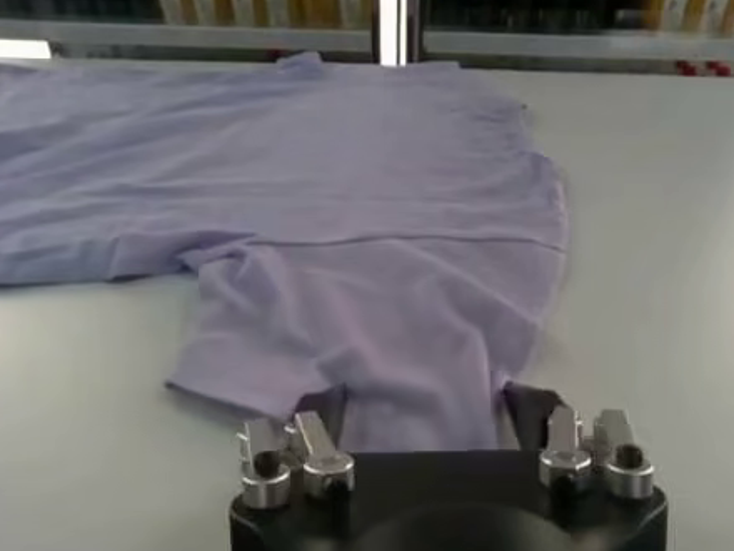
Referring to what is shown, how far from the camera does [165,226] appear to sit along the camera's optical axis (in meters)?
0.334

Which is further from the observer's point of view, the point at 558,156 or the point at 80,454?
the point at 558,156

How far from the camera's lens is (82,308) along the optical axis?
0.286 m

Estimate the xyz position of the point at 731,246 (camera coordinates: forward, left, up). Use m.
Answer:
(0.336, -0.235, 0.019)

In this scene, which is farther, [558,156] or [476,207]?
[558,156]

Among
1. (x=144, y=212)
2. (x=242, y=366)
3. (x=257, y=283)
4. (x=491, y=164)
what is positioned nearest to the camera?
(x=242, y=366)

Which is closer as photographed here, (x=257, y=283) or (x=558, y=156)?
(x=257, y=283)

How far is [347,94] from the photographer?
0.519m

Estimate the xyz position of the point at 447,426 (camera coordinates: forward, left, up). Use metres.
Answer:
(0.222, -0.033, -0.061)

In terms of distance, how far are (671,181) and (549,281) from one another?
178 mm

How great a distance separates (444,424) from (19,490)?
157 mm

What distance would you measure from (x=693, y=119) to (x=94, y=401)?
529 millimetres

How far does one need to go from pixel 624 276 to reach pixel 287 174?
0.771 feet

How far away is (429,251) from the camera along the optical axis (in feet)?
1.054

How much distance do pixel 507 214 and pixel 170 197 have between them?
218 mm

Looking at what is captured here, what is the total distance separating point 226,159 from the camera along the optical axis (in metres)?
0.417

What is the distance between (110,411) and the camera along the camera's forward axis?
235mm

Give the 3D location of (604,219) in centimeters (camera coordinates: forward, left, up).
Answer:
(35.7, -15.9, 3.7)

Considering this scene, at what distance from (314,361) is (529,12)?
102.5 centimetres

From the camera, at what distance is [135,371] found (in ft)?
0.828

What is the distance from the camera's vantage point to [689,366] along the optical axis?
0.840 feet

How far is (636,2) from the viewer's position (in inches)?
40.21

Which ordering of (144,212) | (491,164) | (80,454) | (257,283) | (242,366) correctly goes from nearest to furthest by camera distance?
(80,454) → (242,366) → (257,283) → (144,212) → (491,164)
